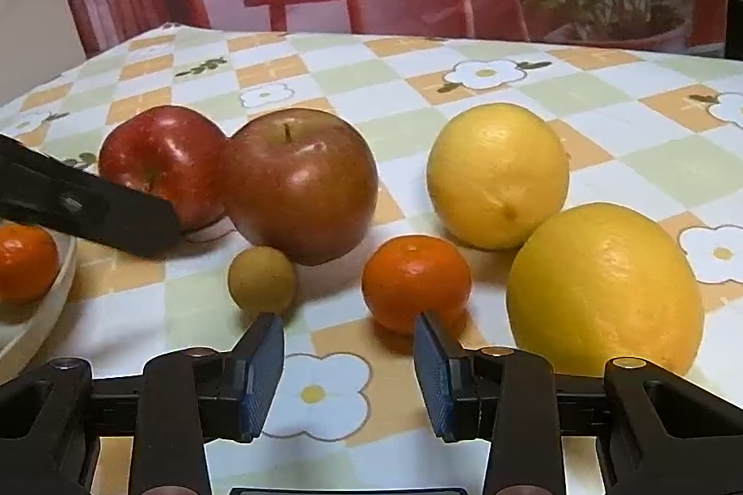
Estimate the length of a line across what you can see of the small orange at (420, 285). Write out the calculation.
Actual span ≈ 3.7 cm
Endpoints: (361, 285), (471, 285)
Apparent span = 471 − 361 = 110 px
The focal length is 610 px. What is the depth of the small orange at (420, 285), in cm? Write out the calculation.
Distance = focal length × actual span / apparent span = 610 × 3.7 / 110 = 20.5 cm
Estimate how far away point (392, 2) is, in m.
0.955
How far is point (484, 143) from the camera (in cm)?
21.6
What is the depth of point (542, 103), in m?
0.347
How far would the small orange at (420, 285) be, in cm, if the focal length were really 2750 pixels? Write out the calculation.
Distance = focal length × actual span / apparent span = 2750 × 3.7 / 110 = 92.5 cm
